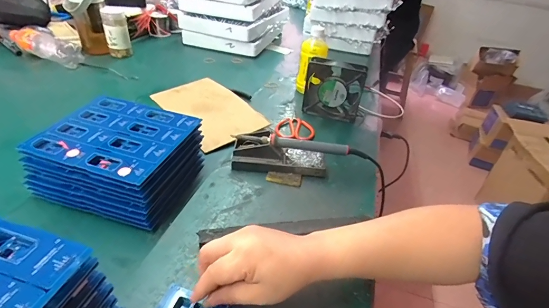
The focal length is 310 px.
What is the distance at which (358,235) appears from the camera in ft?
1.104

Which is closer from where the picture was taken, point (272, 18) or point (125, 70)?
point (125, 70)

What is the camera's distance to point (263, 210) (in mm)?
467

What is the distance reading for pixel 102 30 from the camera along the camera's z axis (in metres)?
0.856

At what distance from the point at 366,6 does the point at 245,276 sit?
98.1cm

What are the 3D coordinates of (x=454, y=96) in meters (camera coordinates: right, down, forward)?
(1.446, -0.461, 2.503)

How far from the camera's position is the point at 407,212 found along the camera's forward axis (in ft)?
1.241

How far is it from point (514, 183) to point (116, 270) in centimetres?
178.4

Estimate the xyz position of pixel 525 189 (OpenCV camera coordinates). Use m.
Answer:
(1.222, 0.171, 1.514)

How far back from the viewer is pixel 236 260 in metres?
0.295

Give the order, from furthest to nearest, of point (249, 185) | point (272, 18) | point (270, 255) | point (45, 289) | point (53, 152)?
point (272, 18), point (249, 185), point (53, 152), point (270, 255), point (45, 289)

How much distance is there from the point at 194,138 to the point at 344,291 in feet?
1.037

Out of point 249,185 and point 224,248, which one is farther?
point 249,185

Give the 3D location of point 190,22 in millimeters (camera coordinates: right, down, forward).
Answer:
(-258, -403, 953)

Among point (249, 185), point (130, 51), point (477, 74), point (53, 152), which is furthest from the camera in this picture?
point (477, 74)

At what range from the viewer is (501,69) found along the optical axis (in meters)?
2.174

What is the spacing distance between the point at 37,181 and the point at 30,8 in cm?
76.4

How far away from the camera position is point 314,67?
0.649 metres

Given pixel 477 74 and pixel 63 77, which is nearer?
pixel 63 77

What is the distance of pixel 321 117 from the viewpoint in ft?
2.306

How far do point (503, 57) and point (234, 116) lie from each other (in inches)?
89.61

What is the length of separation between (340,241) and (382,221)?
2.61 inches

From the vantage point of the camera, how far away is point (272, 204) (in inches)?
18.72
